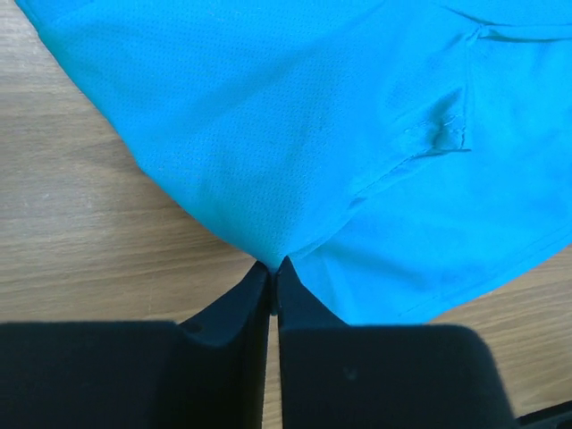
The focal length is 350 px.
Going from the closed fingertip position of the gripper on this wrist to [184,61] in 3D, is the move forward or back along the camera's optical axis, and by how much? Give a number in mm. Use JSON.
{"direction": "back", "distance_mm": 19}

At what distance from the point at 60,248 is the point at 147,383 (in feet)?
0.469

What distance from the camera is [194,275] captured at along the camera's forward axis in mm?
169

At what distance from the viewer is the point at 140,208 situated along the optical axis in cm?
15.0

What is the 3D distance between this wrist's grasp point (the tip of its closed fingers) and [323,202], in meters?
0.036

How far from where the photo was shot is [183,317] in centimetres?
17.6

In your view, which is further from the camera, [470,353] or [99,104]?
[99,104]

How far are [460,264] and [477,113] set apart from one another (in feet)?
0.294

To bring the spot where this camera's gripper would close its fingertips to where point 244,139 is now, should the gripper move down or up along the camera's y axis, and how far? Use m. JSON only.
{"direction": "up", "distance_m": 0.050}

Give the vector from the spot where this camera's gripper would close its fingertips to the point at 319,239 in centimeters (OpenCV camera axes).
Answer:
(2.2, -0.8, 2.4)

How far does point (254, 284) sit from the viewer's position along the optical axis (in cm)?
10.8

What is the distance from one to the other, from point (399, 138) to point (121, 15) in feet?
0.412

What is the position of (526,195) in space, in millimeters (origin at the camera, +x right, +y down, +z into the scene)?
(145, -14, 211)

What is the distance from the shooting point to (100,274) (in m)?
0.155

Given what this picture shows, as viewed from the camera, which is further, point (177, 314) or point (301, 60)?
point (177, 314)

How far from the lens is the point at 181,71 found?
131 millimetres

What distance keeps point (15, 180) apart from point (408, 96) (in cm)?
16.9

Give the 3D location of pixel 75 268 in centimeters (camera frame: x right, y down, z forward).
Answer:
(-9.3, 2.2, 15.1)

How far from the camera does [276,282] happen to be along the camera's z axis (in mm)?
112

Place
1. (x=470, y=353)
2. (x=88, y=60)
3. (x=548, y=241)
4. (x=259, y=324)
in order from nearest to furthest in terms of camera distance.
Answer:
(x=470, y=353) → (x=259, y=324) → (x=88, y=60) → (x=548, y=241)

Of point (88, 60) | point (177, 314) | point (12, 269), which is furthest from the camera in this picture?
point (177, 314)

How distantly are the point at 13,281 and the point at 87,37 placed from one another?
104 mm

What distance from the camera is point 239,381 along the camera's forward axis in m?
0.057

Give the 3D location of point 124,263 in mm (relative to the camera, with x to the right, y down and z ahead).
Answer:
(-74, 20, 157)

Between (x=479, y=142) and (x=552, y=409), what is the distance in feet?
0.992

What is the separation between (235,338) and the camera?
6.4 centimetres

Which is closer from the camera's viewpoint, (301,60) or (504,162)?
(301,60)
